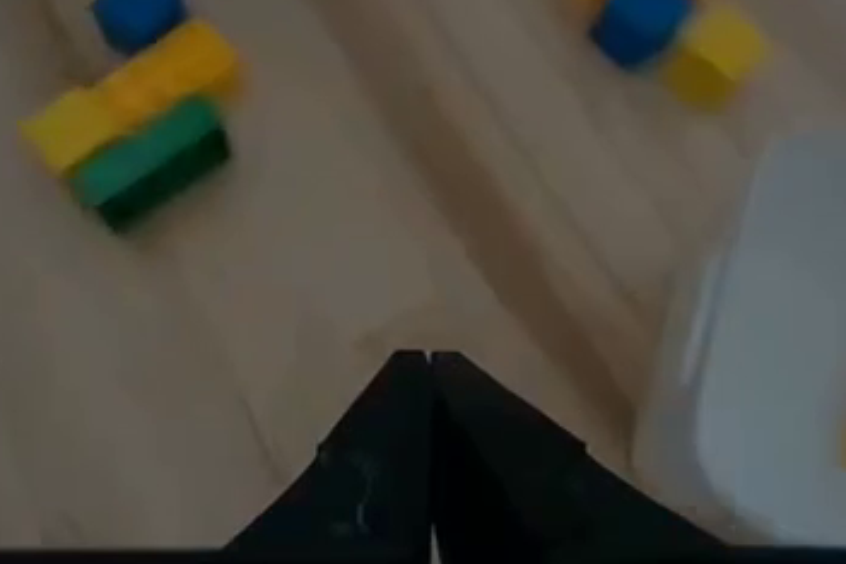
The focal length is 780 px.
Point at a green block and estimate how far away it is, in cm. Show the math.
Position in the image: (143, 169)
Edges: (87, 206), (220, 118)
Span in pixels = √((220 - 87)² + (206 - 118)²) = 159 px
Physical span ≈ 6.4 cm
Depth = focal length × physical span / span in pixels = 780 × 6.4 / 159 = 31.4 cm
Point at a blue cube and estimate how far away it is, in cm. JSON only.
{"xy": [138, 6], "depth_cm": 34.8}
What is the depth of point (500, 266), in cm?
34.1
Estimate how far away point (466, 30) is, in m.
0.384
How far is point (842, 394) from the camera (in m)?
0.314
